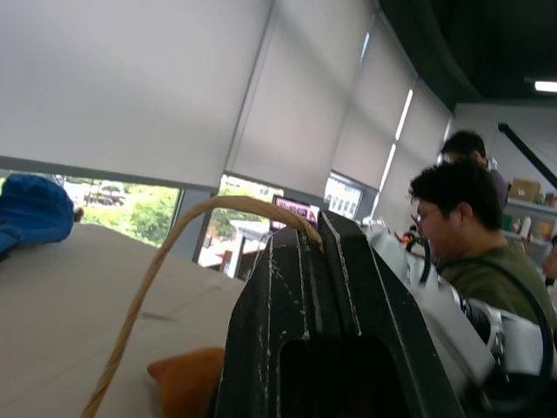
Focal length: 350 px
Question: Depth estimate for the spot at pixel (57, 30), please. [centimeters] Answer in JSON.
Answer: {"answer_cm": 85}

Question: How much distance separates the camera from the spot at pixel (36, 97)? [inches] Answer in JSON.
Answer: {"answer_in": 33}

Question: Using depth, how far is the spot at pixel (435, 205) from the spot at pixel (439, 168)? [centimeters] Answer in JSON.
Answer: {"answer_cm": 10}

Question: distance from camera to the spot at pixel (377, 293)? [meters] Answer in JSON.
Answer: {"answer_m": 0.06}

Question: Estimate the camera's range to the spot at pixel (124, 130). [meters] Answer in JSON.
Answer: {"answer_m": 1.10}

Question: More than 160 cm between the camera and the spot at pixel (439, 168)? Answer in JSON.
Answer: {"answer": false}

